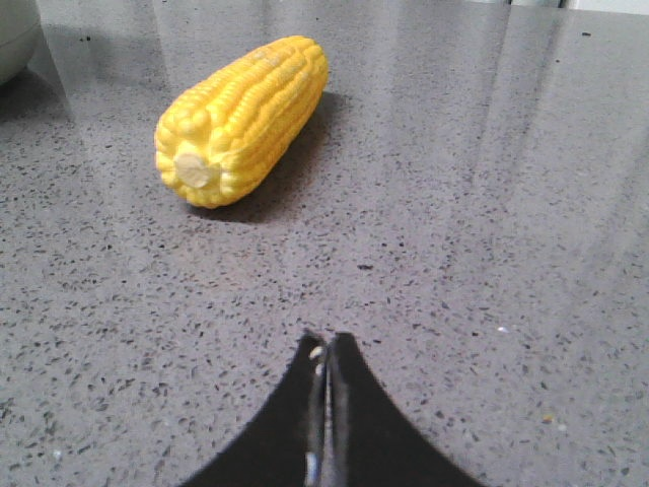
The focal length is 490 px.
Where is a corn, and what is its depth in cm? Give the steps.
Position in the image: (243, 118)
Edge pixels: (201, 81), (286, 151)
Span in pixels = sqrt((286 - 201)^2 + (151 - 81)^2) = 110 px
Real span ≈ 5.0 cm
Distance from the camera = focal length * real span / span in pixels = 490 * 5.0 / 110 = 22.3 cm
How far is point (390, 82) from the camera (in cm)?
37.1
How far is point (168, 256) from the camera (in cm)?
20.5
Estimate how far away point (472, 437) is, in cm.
14.6
